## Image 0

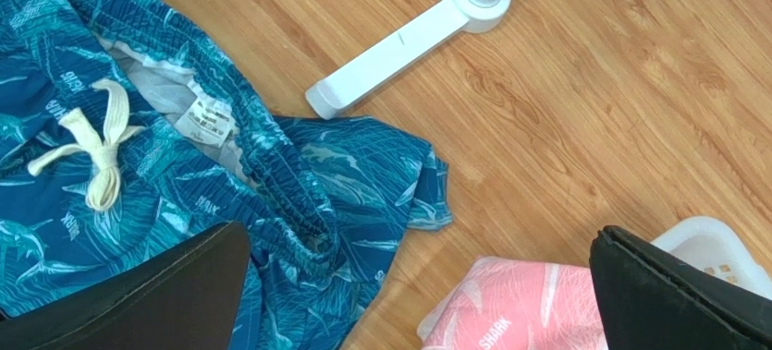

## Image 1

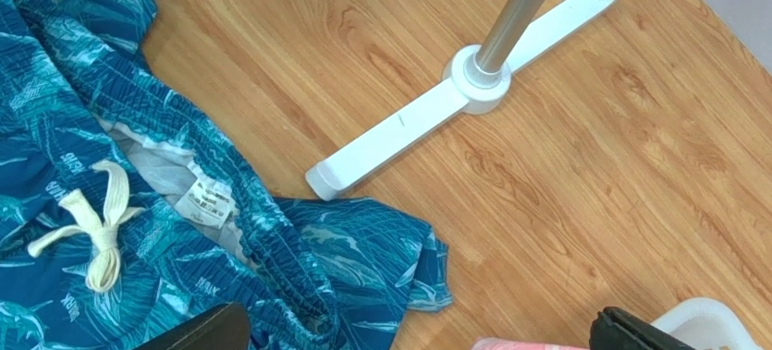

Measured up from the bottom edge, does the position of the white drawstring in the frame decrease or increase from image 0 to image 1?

decrease

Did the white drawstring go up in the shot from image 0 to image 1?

no

